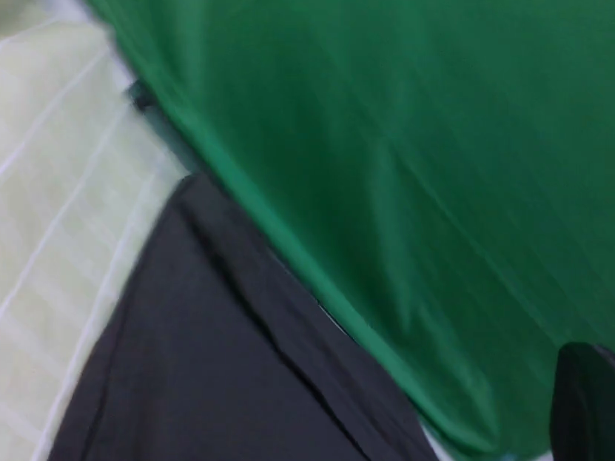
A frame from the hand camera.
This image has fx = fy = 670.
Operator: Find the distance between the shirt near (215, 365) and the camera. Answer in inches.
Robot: 19.0 in
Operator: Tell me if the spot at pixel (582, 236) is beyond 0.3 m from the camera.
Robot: yes
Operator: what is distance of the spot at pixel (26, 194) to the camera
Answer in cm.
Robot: 40.0 cm
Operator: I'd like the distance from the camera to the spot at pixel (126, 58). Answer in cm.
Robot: 59.7 cm
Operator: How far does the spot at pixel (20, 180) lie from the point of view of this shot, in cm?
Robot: 39.7 cm
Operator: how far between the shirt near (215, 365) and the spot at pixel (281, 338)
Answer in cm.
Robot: 11.2 cm
